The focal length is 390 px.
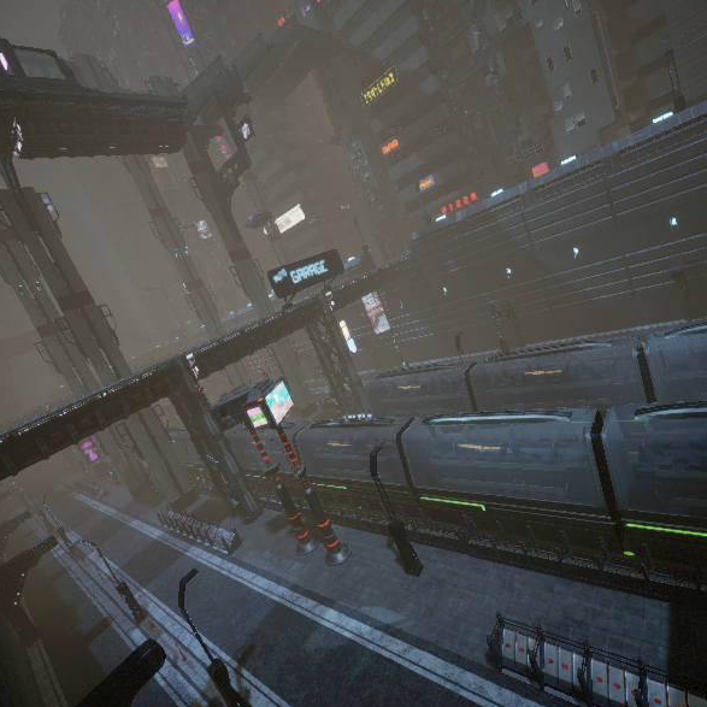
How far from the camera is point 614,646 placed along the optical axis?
11376mm

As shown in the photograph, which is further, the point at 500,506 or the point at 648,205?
the point at 648,205

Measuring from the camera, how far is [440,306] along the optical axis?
4144cm

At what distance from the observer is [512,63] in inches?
1676

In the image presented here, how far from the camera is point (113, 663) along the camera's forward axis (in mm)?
18132

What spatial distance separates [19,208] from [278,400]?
82.2 ft

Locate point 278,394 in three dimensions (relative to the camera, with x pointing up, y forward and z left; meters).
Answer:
(-1.91, 17.82, 3.50)

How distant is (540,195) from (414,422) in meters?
24.4

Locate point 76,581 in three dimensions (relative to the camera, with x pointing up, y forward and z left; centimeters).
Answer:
(-1655, 2725, 2016)

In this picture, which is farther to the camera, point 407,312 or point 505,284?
point 407,312

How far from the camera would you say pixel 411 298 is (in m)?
43.4

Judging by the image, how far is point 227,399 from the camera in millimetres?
18872

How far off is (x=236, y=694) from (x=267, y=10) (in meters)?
83.8

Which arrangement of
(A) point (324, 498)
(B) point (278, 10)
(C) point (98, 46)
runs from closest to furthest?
(A) point (324, 498)
(B) point (278, 10)
(C) point (98, 46)

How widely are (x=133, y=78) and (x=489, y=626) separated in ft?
336

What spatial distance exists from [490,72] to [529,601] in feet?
151

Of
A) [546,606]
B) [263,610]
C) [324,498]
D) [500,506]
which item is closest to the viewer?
[546,606]

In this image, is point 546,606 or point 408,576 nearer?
point 546,606

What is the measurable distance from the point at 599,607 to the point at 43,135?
37586mm

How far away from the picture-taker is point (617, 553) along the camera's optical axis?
1504cm

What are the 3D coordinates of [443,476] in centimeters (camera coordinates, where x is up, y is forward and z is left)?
(-638, 2007, -465)

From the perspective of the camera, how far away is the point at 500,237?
3520 cm

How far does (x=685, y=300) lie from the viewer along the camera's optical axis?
2880cm
